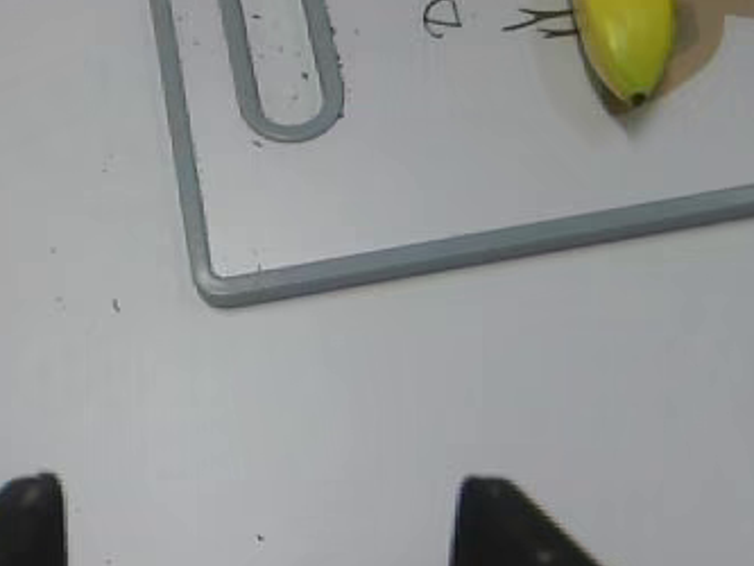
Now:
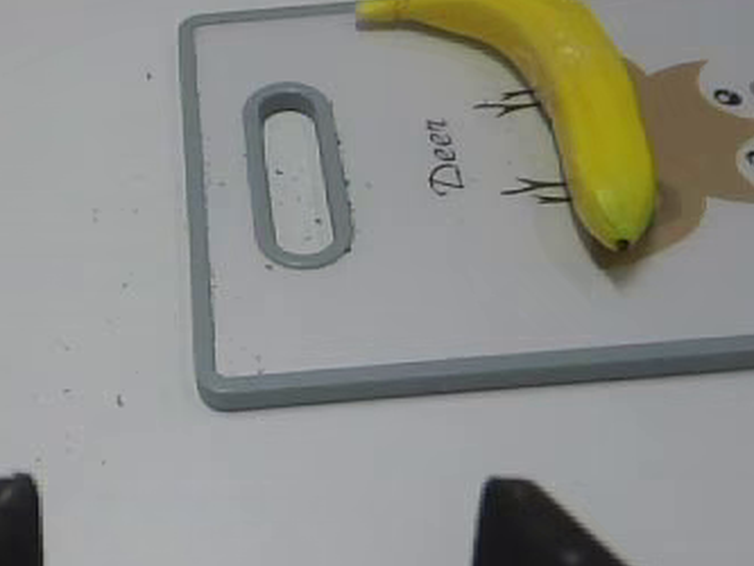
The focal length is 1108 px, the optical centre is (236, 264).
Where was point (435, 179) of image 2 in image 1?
[430, 18]
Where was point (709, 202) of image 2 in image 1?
[729, 22]
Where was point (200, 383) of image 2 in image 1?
[196, 282]
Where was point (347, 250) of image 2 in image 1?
[339, 115]
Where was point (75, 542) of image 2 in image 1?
[91, 465]
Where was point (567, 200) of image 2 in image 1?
[574, 33]
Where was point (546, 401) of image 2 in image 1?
[555, 274]
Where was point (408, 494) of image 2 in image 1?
[418, 388]
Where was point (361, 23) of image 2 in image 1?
out of view
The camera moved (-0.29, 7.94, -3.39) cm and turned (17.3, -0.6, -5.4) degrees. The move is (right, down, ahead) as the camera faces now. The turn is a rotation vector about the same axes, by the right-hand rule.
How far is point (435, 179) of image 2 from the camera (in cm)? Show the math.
In image 1: (430, 18)
Lens distortion: small
With the camera's turn undone = (430, 18) rotated by (-17.3, 0.6, 5.4) degrees = (445, 376)
Parallax in y = 376 − 179 = 197 px
Pixels from centre = 376 − 264 = 112 px
Depth = (focal length × move down − pixels from centre × move ahead) / parallax = (1108 × 7.94 − 112 × (-3.39)) / 197 = (8797.52 − (-379.68)) / 197 = 9177.2 / 197 = 46.6 cm
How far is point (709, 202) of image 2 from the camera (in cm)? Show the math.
In image 1: (729, 22)
Lens distortion: small
With the camera's turn undone = (729, 22) rotated by (-17.3, 0.6, 5.4) degrees = (741, 407)
Parallax in y = 407 − 202 = 205 px
Pixels from centre = 407 − 264 = 143 px
Depth = (focal length × move down − pixels from centre × move ahead) / parallax = (1108 × 7.94 − 143 × (-3.39)) / 205 = (8797.52 − (-484.77)) / 205 = 9282.29 / 205 = 45.3 cm
